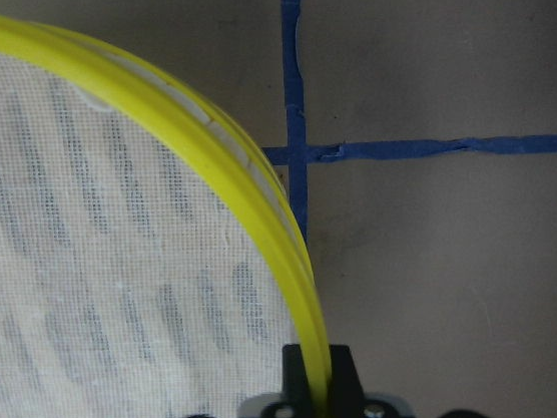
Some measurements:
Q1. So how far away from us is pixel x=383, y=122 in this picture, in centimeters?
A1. approximately 24.9 centimeters

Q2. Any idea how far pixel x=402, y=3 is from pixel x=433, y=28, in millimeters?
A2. approximately 20 millimeters

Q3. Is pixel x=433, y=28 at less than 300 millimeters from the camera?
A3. yes

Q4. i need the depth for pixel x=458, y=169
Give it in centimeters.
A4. approximately 25.6 centimeters

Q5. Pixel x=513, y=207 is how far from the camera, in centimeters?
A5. approximately 26.3 centimeters

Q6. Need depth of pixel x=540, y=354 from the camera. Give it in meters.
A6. approximately 0.288 meters

